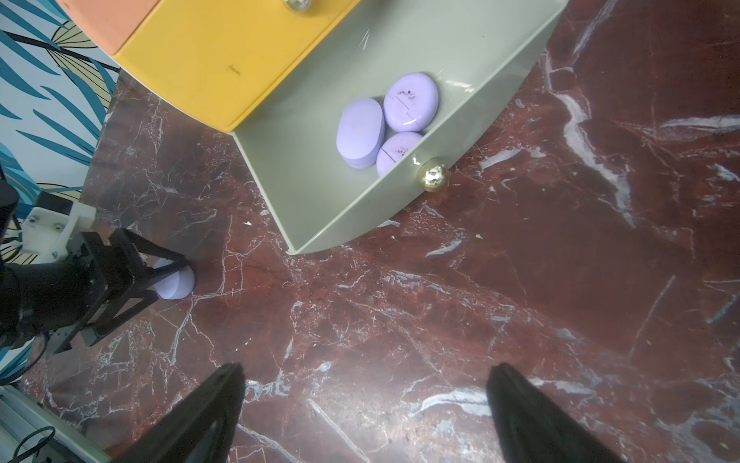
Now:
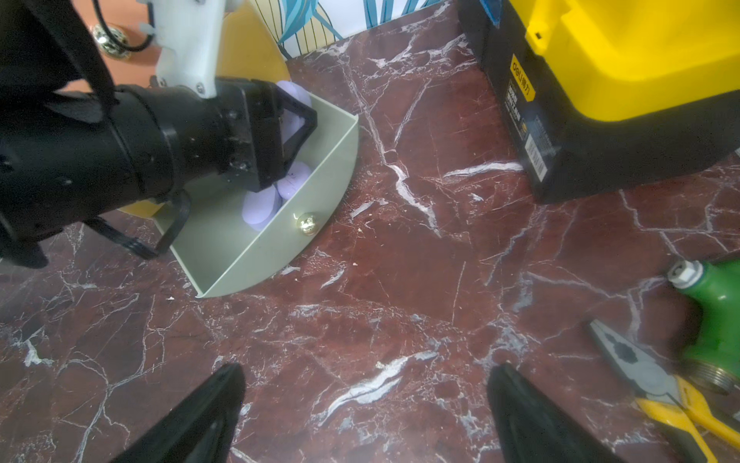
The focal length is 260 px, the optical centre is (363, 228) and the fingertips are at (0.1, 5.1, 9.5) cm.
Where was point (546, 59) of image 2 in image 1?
out of view
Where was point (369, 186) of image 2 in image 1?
[516, 124]
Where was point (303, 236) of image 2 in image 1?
[420, 189]
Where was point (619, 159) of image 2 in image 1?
out of view
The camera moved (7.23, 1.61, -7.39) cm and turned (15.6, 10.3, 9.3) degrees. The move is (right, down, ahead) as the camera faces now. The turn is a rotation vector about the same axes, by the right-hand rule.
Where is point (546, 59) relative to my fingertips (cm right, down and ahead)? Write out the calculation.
Same point in image 1: out of view, so can't triangulate
Depth ≈ 17.4 cm
Right of the camera ≈ 12.3 cm
Down from the camera ≈ -10.5 cm
Offset = (right, down, depth) − fingertips = (12.3, -10.5, 17.4) − (0.1, 5.1, 9.5) = (12.2, -15.6, 7.9) cm
Would the fingertips close on that exact spot? no
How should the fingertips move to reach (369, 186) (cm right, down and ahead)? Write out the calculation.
Same point in image 1: (516, 124)
Lens distortion: small
Corrected for the turn = (516, 124) rotated by (-15.6, -10.3, -9.3) degrees = (440, 188)
Parallax in x = 440 − 369 = 71 px
Pixels from centre = 440 − 363 = 77 px
Depth = (focal length × move right − pixels from centre × move ahead) ÷ parallax = (260 × 7.23 − 77 × (-7.39)) ÷ 71 = (1879.8 − (-569.03)) ÷ 71 = 2448.83 ÷ 71 = 34.5 cm
Right of the camera ≈ 0.8 cm
Down from the camera ≈ -5.2 cm
Offset = (right, down, depth) − fingertips = (0.8, -5.2, 34.5) − (0.1, 5.1, 9.5) = (0.7, -10.3, 25.0) cm
Would the fingertips close on that exact spot? no
